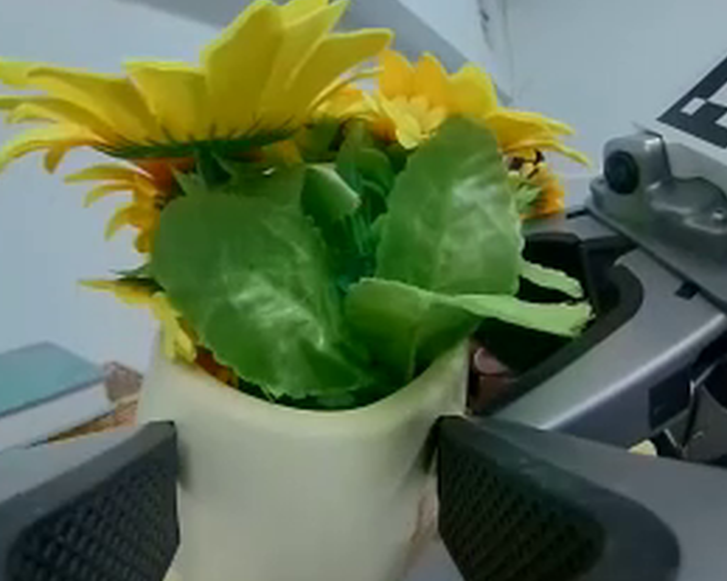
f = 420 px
### is the small cream pot @ (x=296, y=475) further away than 20 centimeters from cam
No.

### The spot at pixel (x=54, y=7) is how far from the camera?
37.2 centimeters.

### Tell me the distance from the viewpoint to the spot at pixel (x=627, y=108).
224.0 centimeters.

### Is the spot at pixel (x=206, y=436) more distant from the camera than 6 centimeters?
Yes.

